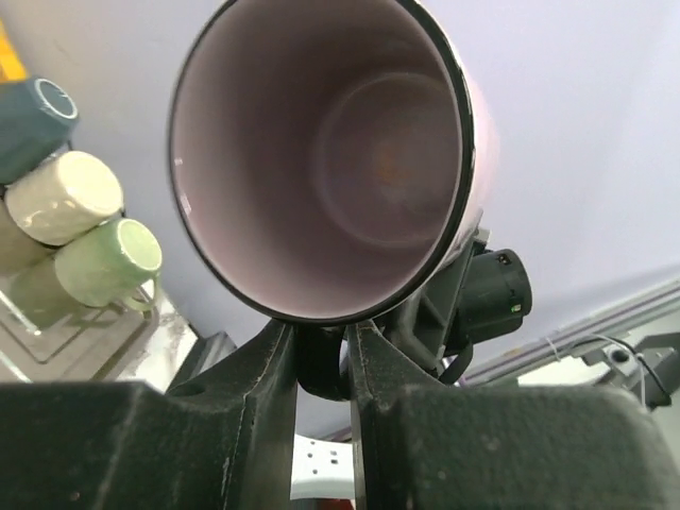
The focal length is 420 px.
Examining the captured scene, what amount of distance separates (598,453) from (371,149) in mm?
138

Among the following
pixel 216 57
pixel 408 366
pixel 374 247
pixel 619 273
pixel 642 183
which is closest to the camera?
pixel 408 366

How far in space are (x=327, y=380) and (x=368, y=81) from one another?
103mm

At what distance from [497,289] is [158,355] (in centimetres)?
47.8

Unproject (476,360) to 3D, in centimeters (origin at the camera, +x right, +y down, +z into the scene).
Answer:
(24.0, 18.1, 74.5)

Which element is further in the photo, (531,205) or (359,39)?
(531,205)

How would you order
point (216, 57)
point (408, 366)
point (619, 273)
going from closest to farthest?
point (408, 366)
point (216, 57)
point (619, 273)

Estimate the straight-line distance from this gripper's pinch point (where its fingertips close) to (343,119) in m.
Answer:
0.07

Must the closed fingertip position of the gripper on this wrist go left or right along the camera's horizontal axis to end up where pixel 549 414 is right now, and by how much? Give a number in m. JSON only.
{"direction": "right", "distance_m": 0.023}

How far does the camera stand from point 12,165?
0.46 m

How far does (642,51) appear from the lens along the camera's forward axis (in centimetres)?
55.0

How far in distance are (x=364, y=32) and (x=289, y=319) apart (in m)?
0.08

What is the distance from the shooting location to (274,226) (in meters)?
0.14

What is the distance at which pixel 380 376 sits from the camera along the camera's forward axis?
0.270 ft

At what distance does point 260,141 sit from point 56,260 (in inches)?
18.42

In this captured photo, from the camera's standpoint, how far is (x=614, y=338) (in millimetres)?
695

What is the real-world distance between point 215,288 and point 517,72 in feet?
1.87

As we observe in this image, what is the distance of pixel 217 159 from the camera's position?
13.0 centimetres

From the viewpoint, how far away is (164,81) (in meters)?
0.59

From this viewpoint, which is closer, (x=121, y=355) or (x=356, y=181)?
(x=356, y=181)

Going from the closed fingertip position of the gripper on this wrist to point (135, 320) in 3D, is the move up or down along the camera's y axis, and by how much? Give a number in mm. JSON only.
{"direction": "down", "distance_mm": 65}

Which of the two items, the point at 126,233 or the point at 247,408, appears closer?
the point at 247,408

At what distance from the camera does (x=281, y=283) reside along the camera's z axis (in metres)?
0.13

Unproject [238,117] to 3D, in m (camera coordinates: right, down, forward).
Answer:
(-0.033, -0.045, 0.132)

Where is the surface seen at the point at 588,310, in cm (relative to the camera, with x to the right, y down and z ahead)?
(42.4, 8.8, 71.3)

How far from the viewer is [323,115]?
153 mm

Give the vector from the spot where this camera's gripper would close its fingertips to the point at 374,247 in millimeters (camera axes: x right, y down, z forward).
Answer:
(18, -24, 8)
